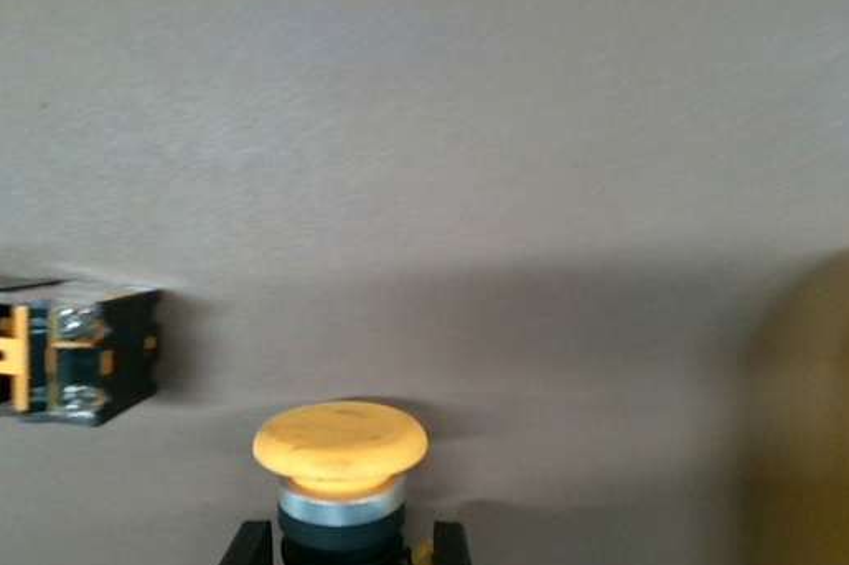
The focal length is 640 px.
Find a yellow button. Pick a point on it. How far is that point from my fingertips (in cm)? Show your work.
Where the fingertips would meet: at (356, 560), depth ≈ 16.4 cm
Yellow button: at (340, 448), depth ≈ 14.0 cm
Ahead = object depth - fingertip depth = 14.0 - 16.4 = -2.4 cm
Right of the fingertips ≈ -0.2 cm
Down from the fingertips ≈ -3.3 cm
Distance = sqrt(ahead^2 + right^2 + down^2) = sqrt((-2.4)^2 + (-0.2)^2 + (-3.3)^2) = 4.1 cm
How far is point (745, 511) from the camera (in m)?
0.165
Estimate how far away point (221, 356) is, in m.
0.173
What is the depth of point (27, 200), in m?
0.171
